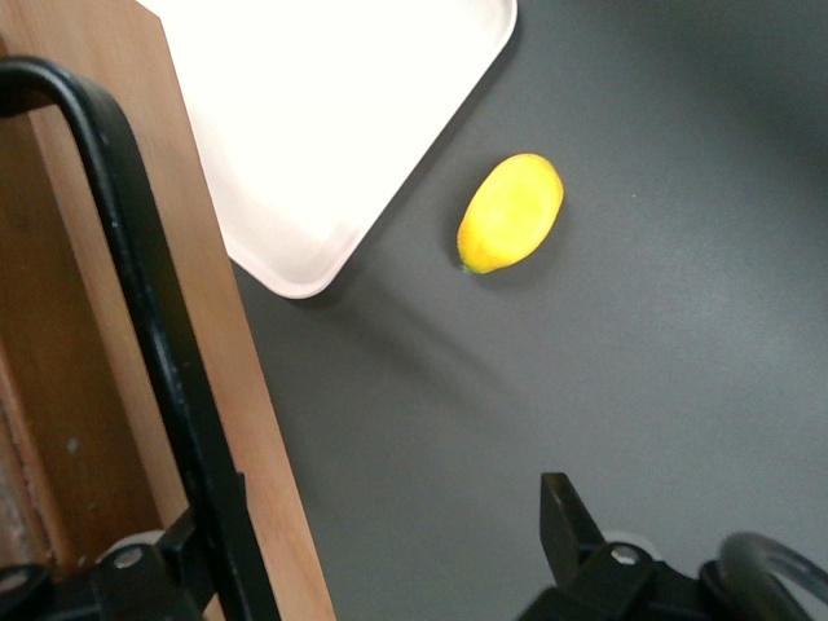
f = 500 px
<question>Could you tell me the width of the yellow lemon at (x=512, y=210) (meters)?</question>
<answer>0.053 meters.</answer>
